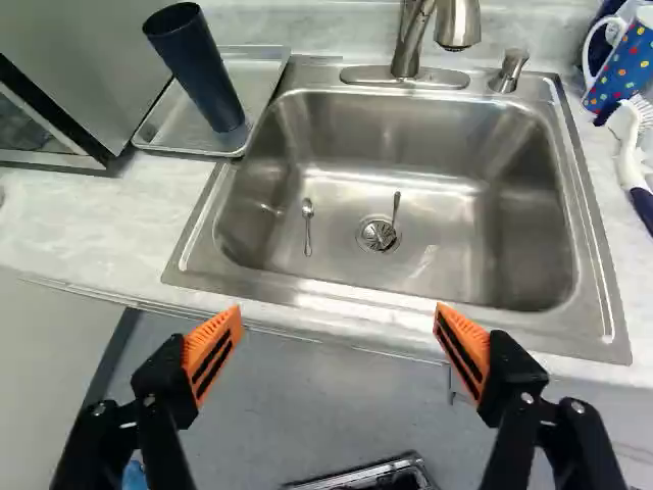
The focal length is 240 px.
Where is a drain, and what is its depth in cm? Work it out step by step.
Pixel: (374, 235)
Edge pixels: (356, 234), (400, 234)
Size in pixels = 400 - 356 = 44 px
Physical size ~ 11.0 cm
Distance from the camera = focal length * physical size / size in pixels = 240 * 11.0 / 44 = 60.0 cm
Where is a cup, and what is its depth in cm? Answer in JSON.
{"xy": [178, 31], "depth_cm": 31.9}
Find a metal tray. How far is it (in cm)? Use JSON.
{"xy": [173, 127], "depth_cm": 49.9}
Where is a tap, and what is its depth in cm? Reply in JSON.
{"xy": [456, 33], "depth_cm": 25.6}
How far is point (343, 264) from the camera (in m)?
0.593
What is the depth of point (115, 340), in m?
1.170
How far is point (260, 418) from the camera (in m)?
1.050
